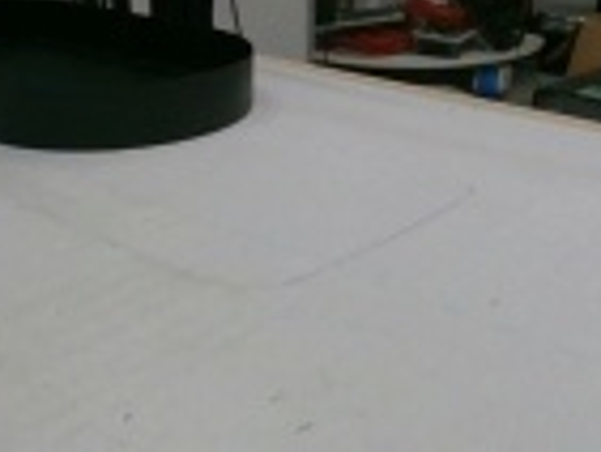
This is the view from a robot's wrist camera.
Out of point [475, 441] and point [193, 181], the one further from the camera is point [193, 181].
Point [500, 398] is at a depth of 23.3 cm.
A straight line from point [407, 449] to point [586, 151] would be 23.6 cm long.
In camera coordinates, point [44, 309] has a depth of 28.0 cm.
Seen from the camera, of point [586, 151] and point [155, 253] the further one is point [586, 151].
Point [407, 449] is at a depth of 21.7 cm.
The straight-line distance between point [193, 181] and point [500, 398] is 18.7 cm.
